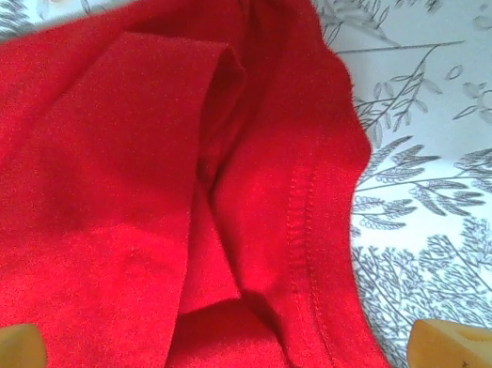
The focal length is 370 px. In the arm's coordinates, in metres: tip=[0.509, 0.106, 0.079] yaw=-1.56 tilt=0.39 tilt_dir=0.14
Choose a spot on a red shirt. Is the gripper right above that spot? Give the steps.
Red shirt: at (140, 169)
Where the gripper would land: (231, 282)
Gap right in the picture ≈ -0.031 m
Gap up in the picture ≈ 0.045 m
Picture right, in the arm's axes = (cos(yaw), sin(yaw)) = (cos(-1.56), sin(-1.56)) = (0.011, -1.000)
Picture up, in the arm's axes = (-sin(yaw), cos(yaw)) = (1.000, 0.011)
Move = gap right · picture right + gap up · picture up = -0.031 · (0.011, -1.000) + 0.045 · (1.000, 0.011) = (0.045, 0.031) m
Target = tip + move = (0.509, 0.106) + (0.045, 0.031) = (0.554, 0.137) m
Length of the move = √(0.045² + 0.031²) = 0.055 m
Lined up (within 0.02 m)? 0.055 ≥ 0.02, so no
